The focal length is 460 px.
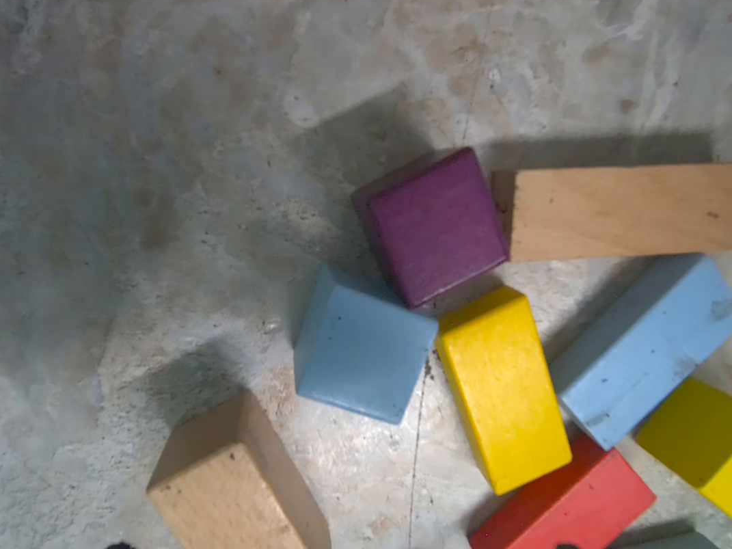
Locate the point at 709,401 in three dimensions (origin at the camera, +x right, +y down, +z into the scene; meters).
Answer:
(0.117, 0.041, 0.162)

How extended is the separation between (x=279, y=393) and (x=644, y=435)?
5.29 inches

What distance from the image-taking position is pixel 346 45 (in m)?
0.13

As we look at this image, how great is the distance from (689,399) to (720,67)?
0.336ft

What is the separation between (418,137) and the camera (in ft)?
0.46

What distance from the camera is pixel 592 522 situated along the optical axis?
16.3cm

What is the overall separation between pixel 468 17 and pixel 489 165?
0.04 m

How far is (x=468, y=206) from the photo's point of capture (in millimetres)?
117

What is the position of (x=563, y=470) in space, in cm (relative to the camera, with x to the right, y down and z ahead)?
(7.0, 6.6, 16.5)

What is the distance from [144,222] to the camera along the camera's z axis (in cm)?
13.1

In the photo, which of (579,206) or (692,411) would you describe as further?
(692,411)

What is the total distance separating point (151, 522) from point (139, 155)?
0.11 m

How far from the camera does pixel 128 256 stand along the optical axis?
13.2 centimetres

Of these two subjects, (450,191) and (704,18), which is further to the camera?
(704,18)

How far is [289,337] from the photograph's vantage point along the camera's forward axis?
146mm

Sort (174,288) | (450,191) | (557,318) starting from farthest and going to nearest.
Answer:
(557,318) → (174,288) → (450,191)

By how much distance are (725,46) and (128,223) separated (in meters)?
0.19

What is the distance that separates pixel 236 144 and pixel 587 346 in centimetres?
12.7

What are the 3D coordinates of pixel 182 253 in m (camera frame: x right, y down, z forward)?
(-0.055, -0.006, 0.135)

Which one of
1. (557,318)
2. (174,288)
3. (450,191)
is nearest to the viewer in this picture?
(450,191)

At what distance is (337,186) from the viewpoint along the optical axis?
0.456 feet

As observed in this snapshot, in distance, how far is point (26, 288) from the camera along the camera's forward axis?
0.423ft
